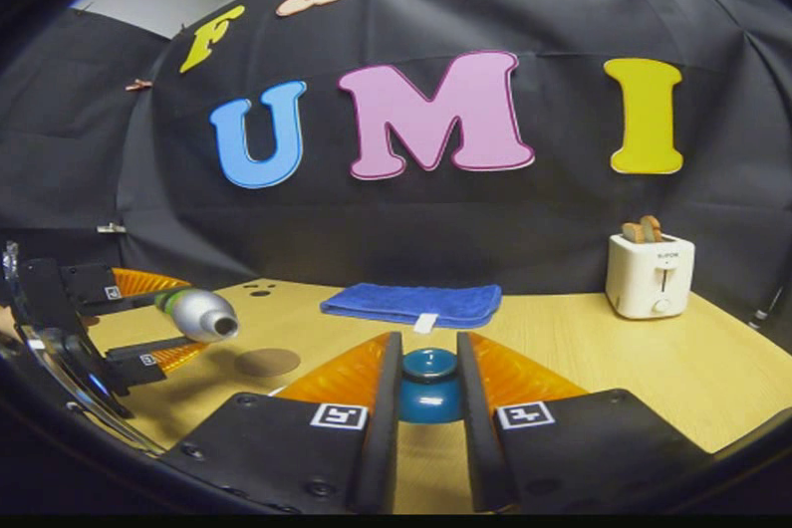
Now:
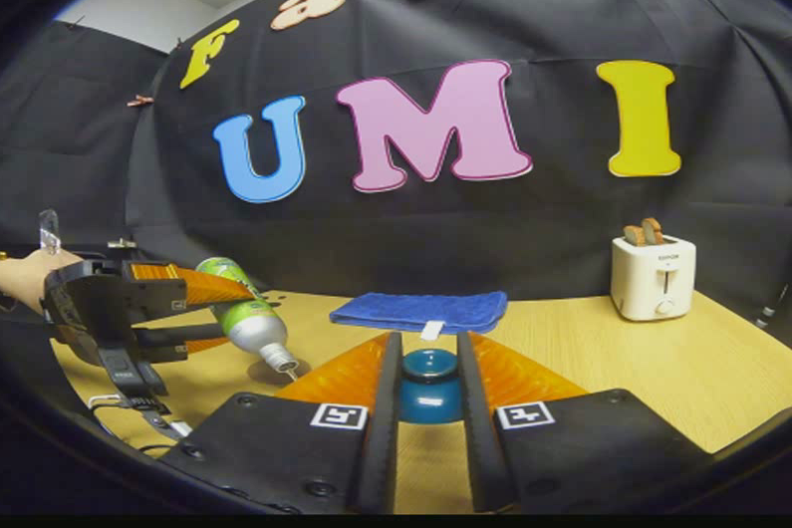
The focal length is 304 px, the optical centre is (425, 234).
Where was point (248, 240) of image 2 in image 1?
[239, 226]
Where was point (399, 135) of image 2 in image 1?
[401, 123]
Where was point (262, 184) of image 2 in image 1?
[257, 169]
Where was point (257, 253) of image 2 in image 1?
[248, 240]
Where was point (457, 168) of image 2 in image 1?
[458, 158]
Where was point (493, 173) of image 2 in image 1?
[494, 164]
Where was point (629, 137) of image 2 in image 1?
[632, 134]
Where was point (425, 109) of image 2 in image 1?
[429, 97]
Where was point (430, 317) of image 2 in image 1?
[424, 309]
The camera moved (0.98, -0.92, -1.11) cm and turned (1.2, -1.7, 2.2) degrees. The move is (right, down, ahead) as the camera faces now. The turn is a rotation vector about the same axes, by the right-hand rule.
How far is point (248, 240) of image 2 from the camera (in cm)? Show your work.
Same point in image 1: (239, 226)
Lens distortion: too large to triangulate
Estimated depth ≈ 75.3 cm
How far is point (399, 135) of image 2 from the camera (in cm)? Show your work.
Same point in image 1: (401, 123)
Lens distortion: too large to triangulate
Estimated depth ≈ 53.2 cm
